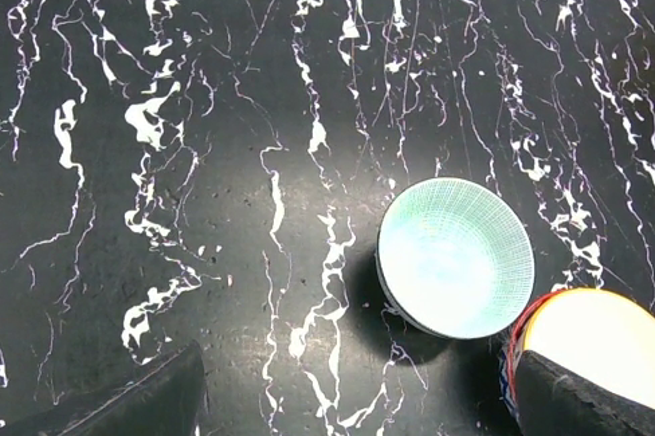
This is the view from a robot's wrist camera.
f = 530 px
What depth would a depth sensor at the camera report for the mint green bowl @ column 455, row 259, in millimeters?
About 377 millimetres
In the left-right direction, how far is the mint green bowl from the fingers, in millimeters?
Right by 66 millimetres
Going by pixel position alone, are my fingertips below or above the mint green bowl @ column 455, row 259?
Below
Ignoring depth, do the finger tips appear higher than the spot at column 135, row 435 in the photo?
Yes
